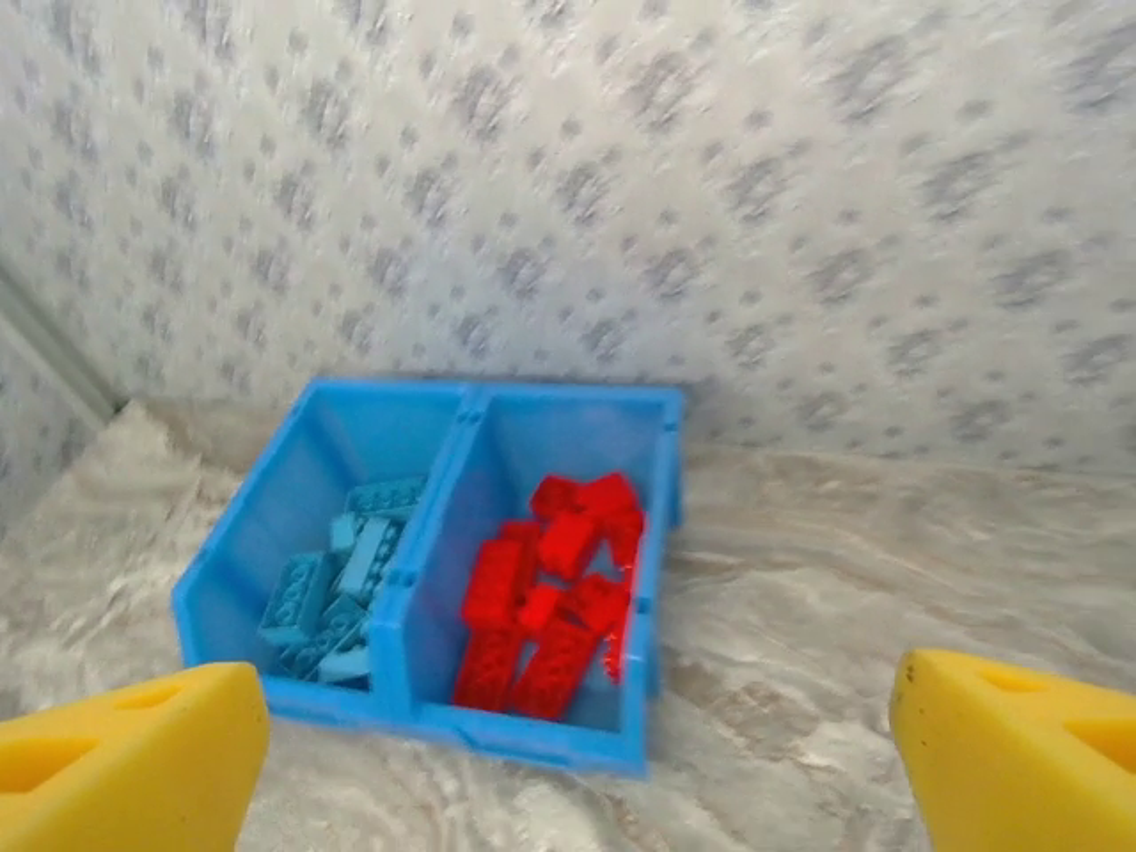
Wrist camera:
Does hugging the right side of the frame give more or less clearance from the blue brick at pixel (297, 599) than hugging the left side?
More.
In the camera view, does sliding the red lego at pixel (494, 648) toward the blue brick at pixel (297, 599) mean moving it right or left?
Left.
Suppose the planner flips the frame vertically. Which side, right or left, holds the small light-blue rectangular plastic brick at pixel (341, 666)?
Left.
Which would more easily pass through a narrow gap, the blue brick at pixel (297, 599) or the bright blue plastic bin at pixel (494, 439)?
The blue brick.
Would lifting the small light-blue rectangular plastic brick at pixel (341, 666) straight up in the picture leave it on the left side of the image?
Yes.
